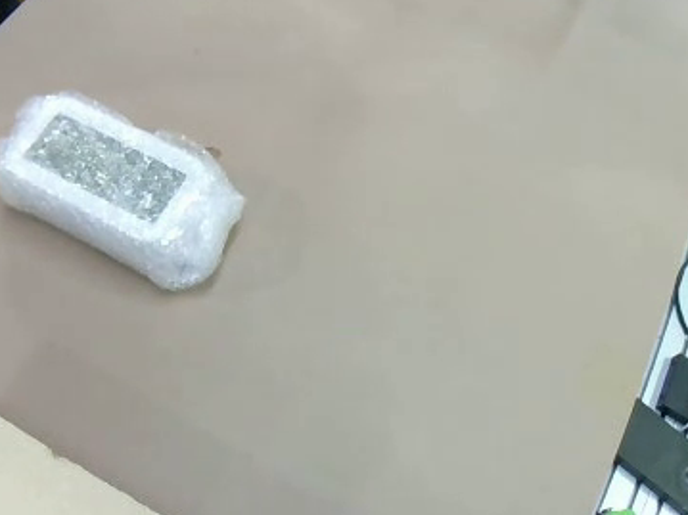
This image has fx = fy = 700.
Depth order question: does the spot at pixel (412,255) come after the spot at pixel (252,470) going away from the camera? Return a boolean.
=> true
I'd like the distance from the camera to the spot at pixel (629,439). Roughly is fine.
=> about 23 inches
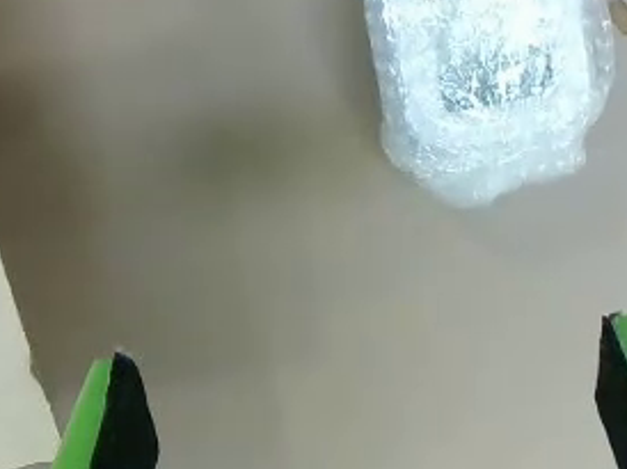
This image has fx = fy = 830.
Depth order question: does the spot at pixel (447,131) come after the spot at pixel (257,399) going away from the camera? Return a boolean.
=> false
I'd like the distance from the camera to the spot at pixel (161,312). Roughly is fine.
=> about 14 inches
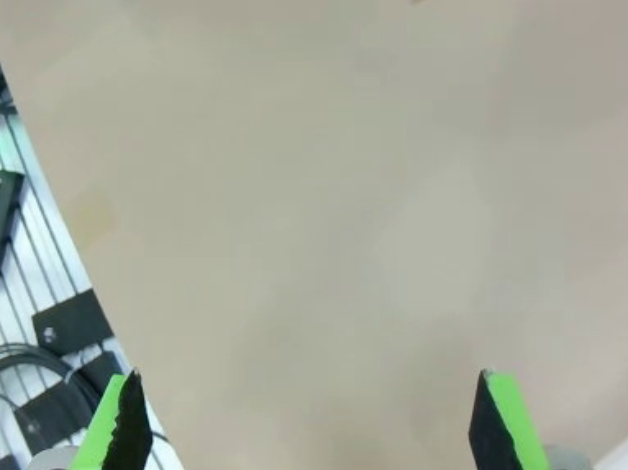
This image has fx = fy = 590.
I'd like the distance from the camera to the spot at pixel (604,357). Roughly is fine.
=> about 15 inches
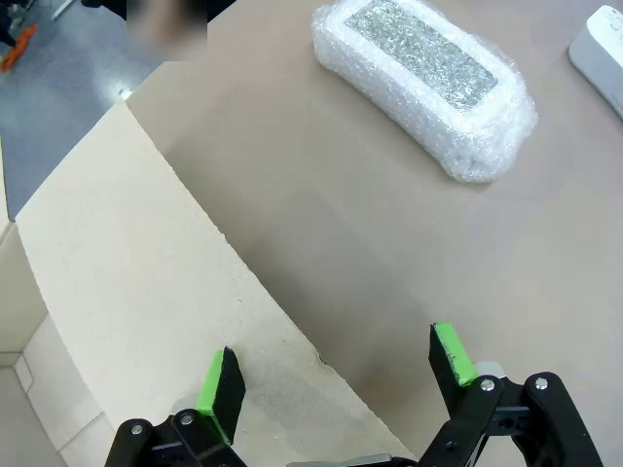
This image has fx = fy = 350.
I'd like the distance from the camera to the spot at pixel (54,17). Roughly is fine.
=> about 64 inches
